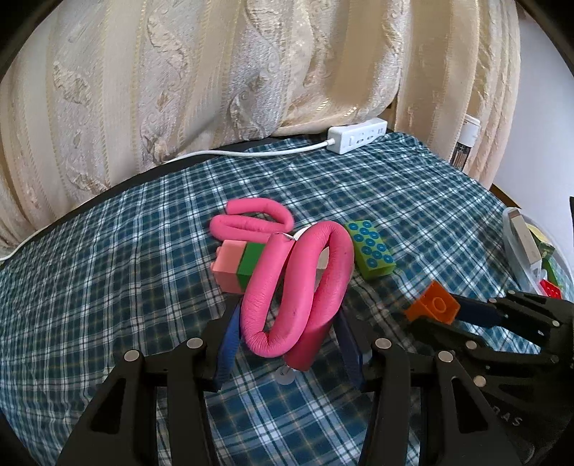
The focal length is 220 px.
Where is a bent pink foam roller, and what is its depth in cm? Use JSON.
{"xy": [300, 329], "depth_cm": 9.3}
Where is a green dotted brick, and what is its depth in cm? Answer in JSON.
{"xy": [373, 259], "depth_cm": 18.1}
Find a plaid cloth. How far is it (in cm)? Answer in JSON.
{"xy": [120, 279], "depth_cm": 17.9}
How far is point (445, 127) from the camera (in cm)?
42.0
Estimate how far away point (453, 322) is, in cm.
13.8
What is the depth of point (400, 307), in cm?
16.4
